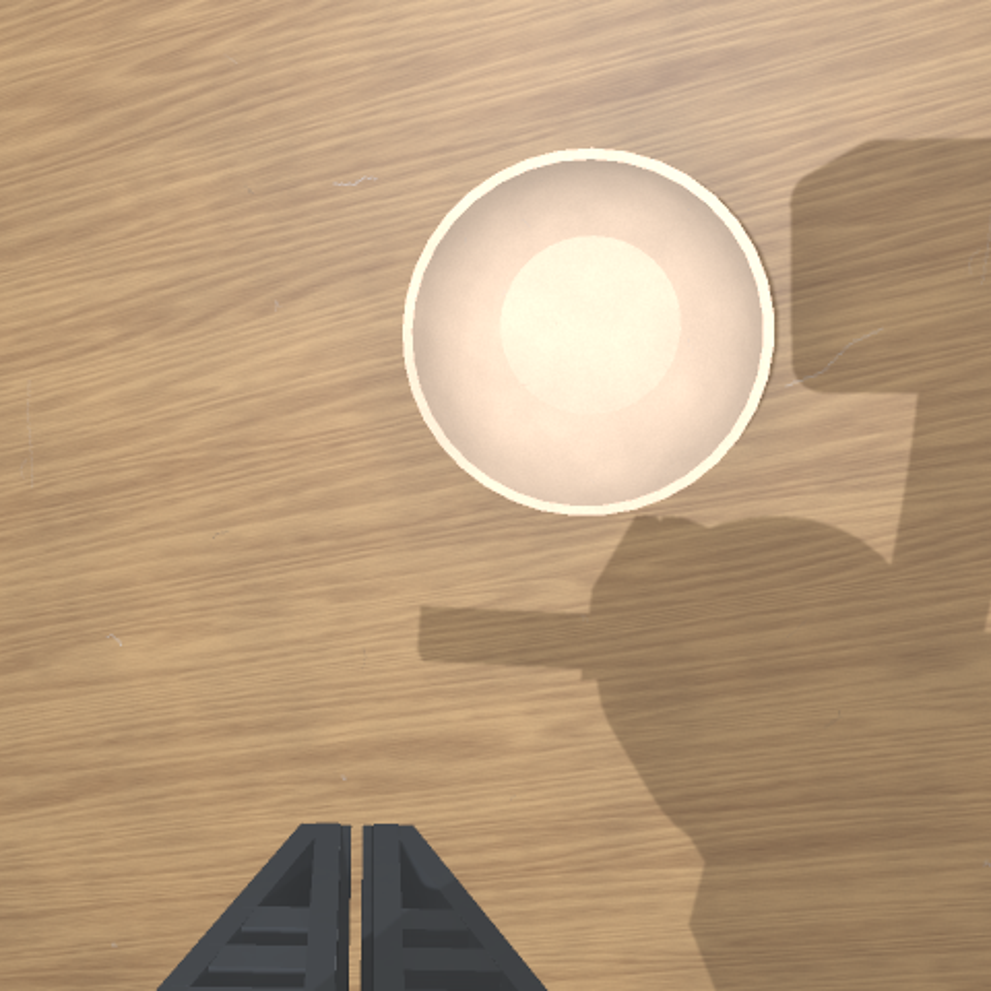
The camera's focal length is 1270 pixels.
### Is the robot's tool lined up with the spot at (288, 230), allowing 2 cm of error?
No.

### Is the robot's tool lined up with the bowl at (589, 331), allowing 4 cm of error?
No.

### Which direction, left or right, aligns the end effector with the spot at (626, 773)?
Right.

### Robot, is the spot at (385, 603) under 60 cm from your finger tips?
Yes.

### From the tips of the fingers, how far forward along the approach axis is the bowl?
Around 29.7 cm.

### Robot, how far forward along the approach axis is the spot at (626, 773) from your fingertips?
Around 26.8 cm.

